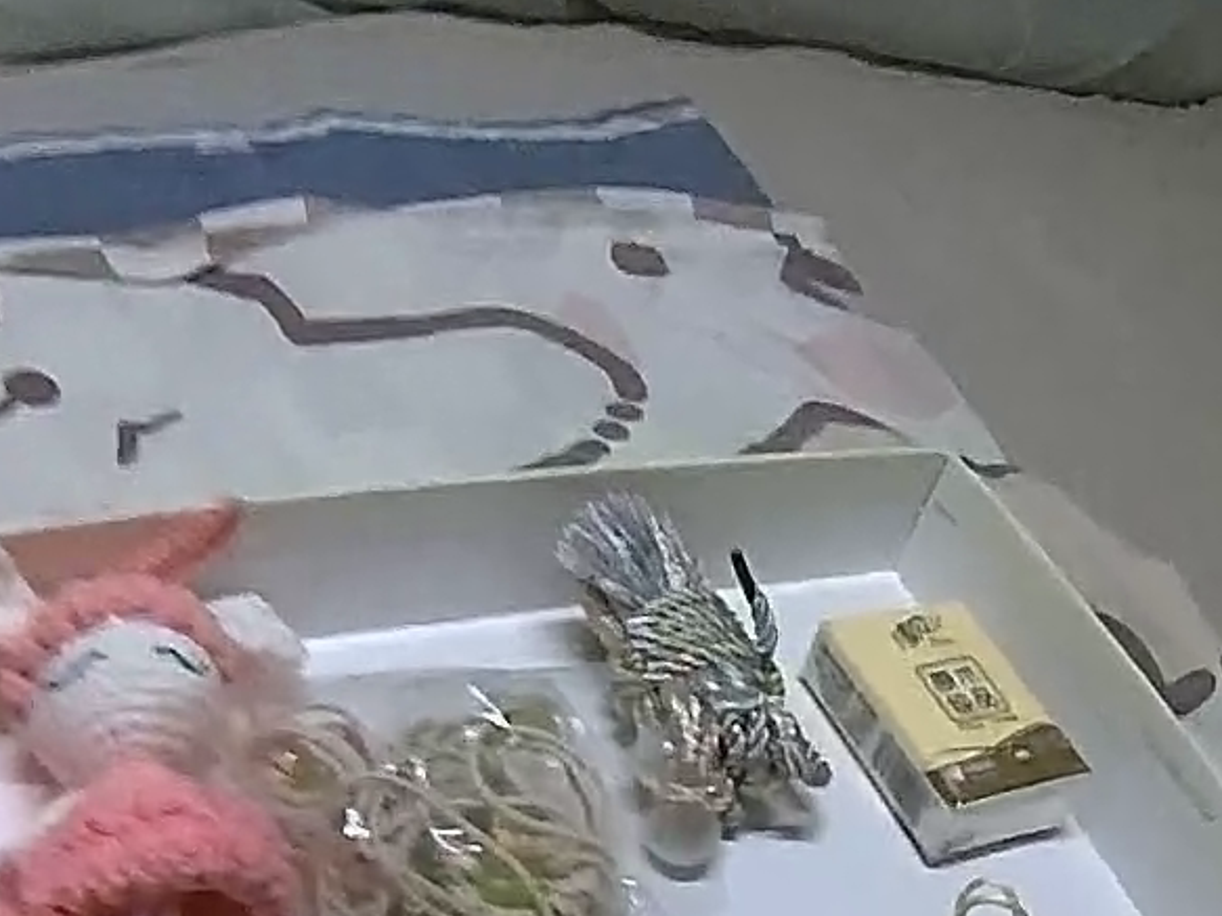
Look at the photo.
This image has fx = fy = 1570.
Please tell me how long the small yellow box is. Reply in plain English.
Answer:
I'd say 7.7 cm.
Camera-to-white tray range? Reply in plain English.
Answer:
42.5 cm or so.
